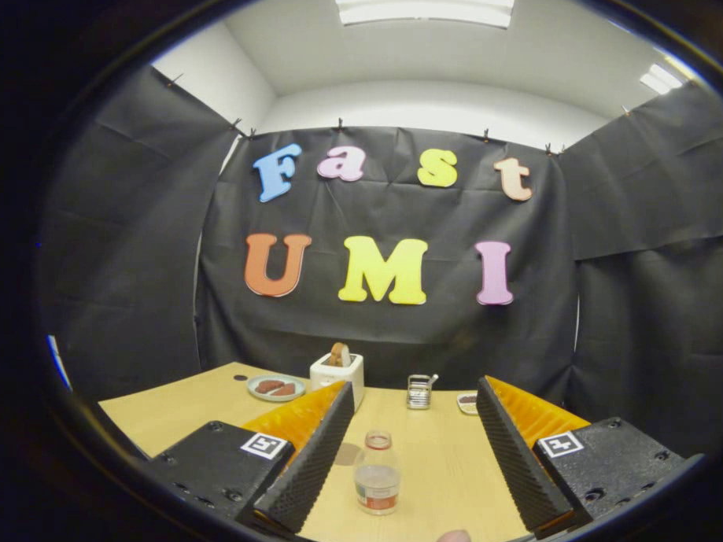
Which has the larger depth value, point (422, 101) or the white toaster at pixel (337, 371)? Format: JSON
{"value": "point (422, 101)"}
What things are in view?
Bottle, toaster with bread, plates, shiny metal object, colourful letters
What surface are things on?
A pale wooden table
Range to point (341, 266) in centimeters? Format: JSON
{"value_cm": 108}
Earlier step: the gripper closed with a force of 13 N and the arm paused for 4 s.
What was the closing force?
The closing force was 13 N.
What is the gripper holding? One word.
Nothing
